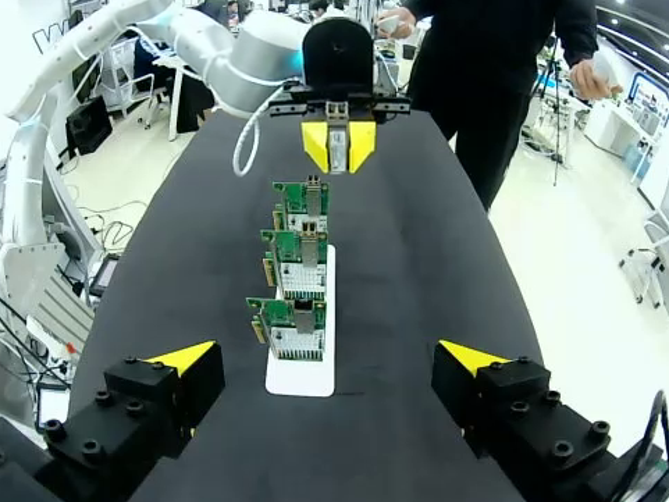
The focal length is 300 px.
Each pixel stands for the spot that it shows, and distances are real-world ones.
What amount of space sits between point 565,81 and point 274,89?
3.127 metres

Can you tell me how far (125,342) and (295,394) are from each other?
0.258 metres

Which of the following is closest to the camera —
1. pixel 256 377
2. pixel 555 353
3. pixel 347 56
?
pixel 347 56

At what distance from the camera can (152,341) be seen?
1.110 ft

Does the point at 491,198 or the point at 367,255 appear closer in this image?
the point at 367,255

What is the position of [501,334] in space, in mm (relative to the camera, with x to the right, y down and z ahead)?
(233, 119, 354)

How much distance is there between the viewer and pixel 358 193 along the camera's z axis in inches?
21.18

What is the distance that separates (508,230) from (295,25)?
1.711m

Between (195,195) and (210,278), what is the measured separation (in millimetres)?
219

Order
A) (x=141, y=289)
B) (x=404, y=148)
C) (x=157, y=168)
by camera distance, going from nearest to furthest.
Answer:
(x=141, y=289) < (x=404, y=148) < (x=157, y=168)

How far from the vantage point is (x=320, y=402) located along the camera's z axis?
0.304 m

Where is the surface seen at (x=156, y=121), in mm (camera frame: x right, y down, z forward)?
(-1956, -1403, 2565)

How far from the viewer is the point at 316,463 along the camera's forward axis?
0.840 feet

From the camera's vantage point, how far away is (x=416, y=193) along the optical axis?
54.2 centimetres

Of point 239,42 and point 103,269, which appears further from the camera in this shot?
point 103,269

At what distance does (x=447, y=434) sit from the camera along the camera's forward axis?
0.272 m

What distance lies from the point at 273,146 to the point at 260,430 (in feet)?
1.907

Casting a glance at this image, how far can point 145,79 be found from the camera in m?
2.266

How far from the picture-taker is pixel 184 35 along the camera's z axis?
0.380 m

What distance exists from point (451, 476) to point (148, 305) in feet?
1.519

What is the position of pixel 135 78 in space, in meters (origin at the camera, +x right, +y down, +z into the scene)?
(-2.209, -1.886, 2.271)

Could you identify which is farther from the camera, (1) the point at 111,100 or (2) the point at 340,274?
(1) the point at 111,100

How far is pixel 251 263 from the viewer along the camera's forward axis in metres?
0.432
